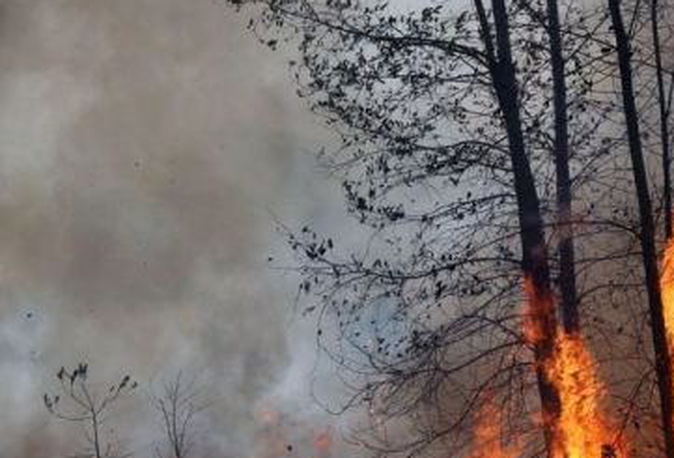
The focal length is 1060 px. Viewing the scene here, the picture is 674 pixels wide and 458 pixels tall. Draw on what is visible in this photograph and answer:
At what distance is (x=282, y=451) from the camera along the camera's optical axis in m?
24.3

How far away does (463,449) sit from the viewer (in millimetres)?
15893

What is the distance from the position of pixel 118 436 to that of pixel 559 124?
16797 millimetres

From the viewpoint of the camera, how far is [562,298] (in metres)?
15.5

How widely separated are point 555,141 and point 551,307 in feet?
8.82

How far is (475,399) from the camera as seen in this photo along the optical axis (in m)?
13.9

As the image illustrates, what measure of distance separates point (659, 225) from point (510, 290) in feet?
15.1

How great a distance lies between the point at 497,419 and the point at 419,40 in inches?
209

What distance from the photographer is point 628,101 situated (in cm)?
1369

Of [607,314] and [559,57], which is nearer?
[559,57]

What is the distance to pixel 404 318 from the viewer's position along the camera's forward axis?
45.5 feet

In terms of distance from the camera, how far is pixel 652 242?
44.4 feet

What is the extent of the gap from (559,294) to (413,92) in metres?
4.11

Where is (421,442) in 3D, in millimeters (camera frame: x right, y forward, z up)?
(1084, 13620, -2746)

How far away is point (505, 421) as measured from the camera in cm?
1461

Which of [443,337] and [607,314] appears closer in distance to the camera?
[443,337]

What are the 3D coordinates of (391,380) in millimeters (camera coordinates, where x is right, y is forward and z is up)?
(696, 13579, -1944)

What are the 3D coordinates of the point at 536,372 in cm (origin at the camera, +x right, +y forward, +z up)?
(284, 1505, -204)

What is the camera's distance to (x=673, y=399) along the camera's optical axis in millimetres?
13573

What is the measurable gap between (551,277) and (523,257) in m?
0.91
